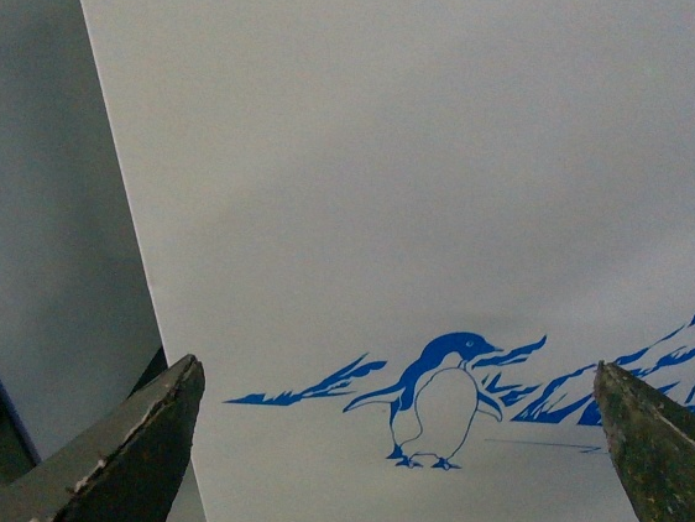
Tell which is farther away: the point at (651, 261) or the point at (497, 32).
The point at (651, 261) is more distant.
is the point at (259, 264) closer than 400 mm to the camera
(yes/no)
Yes
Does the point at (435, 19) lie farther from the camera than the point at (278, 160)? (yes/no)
No
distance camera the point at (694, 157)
Approximately 231 mm.
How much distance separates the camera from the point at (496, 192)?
244 mm.
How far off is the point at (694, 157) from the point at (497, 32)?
113 mm or so.
